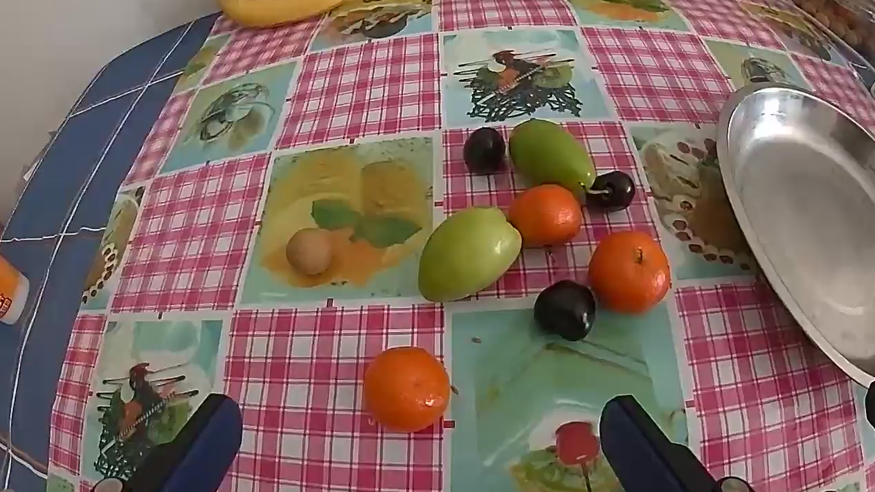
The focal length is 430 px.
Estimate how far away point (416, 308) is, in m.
0.22
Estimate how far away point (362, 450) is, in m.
0.19
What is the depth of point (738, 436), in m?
0.15
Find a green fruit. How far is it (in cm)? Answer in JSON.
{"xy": [468, 252], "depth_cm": 18.8}
